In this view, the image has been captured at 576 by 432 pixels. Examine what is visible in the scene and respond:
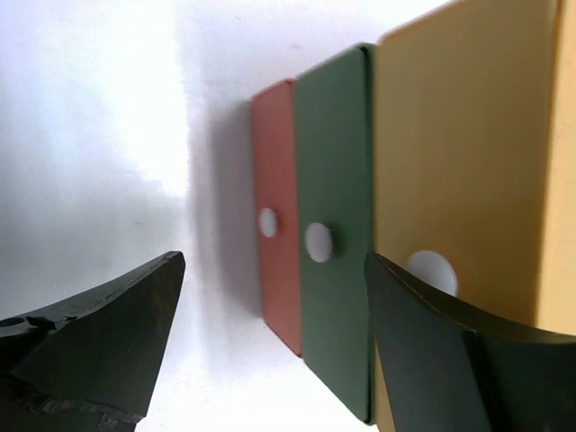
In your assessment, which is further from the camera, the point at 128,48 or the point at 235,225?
the point at 235,225

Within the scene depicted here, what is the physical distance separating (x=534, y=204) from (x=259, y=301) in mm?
239

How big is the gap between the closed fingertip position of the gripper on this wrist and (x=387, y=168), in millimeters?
63

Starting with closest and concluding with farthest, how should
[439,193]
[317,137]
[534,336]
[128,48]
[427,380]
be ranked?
1. [534,336]
2. [427,380]
3. [439,193]
4. [317,137]
5. [128,48]

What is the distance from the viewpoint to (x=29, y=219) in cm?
22.5

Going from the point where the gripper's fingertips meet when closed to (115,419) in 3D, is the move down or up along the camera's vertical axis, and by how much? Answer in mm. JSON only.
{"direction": "down", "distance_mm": 37}

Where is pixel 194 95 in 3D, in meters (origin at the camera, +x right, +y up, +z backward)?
(-0.069, 0.093, -0.261)

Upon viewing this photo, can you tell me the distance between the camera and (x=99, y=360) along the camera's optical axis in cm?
8.5

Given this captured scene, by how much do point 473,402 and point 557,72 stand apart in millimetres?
87

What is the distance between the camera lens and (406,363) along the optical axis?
10.1 cm

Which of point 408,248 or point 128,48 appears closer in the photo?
point 408,248

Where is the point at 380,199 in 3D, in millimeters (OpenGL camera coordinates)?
(41, 10, -159)

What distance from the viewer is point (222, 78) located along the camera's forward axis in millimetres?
268

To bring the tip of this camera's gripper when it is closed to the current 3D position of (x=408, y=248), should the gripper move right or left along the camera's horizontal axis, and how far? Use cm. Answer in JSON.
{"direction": "right", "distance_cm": 5.6}

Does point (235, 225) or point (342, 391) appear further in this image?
point (235, 225)

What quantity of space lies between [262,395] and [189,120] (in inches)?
9.71

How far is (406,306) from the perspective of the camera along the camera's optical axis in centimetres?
10.2

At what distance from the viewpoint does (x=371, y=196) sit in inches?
6.48

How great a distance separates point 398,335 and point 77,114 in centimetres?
23.6

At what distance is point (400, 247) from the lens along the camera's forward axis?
149 millimetres

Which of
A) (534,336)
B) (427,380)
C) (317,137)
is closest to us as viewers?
(534,336)

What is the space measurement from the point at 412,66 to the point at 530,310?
0.10m

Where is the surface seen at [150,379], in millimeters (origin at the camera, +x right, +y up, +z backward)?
(-46, -53, -118)

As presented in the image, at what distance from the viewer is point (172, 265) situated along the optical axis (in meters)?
0.14

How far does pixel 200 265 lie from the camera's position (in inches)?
10.99

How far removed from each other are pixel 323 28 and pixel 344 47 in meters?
0.03

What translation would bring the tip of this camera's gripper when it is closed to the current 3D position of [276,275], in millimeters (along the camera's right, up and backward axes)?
(-2, -25, -120)
